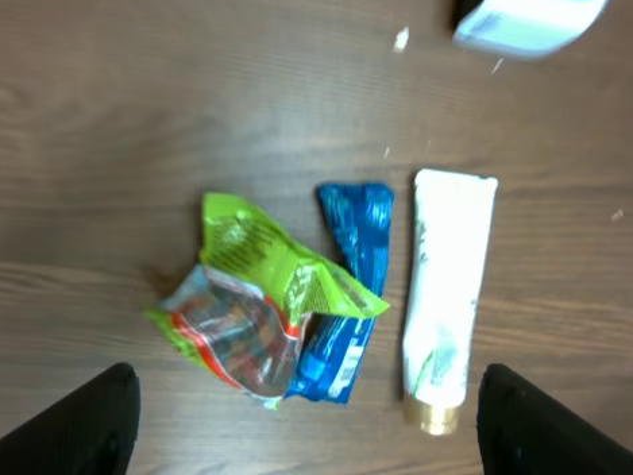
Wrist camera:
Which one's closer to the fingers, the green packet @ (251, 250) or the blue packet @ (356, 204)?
the green packet
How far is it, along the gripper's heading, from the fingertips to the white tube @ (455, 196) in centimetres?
27 cm
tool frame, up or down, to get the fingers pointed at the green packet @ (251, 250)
down
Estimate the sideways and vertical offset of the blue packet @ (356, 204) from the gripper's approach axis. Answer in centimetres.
right by 4 cm, then down by 6 cm
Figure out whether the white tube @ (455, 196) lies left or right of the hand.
right
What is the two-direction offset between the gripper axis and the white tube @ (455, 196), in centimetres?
right by 13 cm, then down by 6 cm
